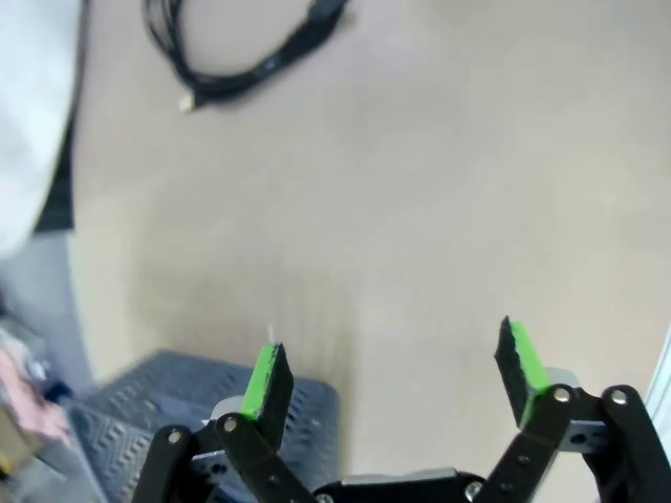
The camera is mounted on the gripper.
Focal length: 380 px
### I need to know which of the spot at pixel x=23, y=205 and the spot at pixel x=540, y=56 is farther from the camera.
The spot at pixel x=23, y=205 is more distant.

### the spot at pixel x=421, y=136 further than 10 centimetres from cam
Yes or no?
yes

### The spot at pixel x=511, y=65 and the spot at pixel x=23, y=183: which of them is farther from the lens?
The more distant is the spot at pixel x=23, y=183.

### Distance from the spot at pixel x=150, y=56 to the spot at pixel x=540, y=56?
About 33.2 centimetres, straight-line.

